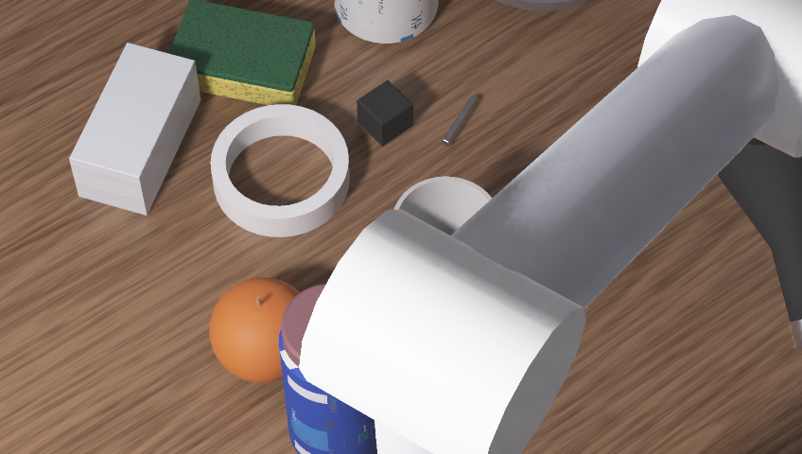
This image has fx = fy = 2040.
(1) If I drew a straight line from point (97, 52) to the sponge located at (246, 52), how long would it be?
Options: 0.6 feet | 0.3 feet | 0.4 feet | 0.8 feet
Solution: 0.4 feet
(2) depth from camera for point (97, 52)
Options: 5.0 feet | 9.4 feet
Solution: 5.0 feet
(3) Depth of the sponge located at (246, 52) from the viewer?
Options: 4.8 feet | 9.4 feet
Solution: 4.8 feet
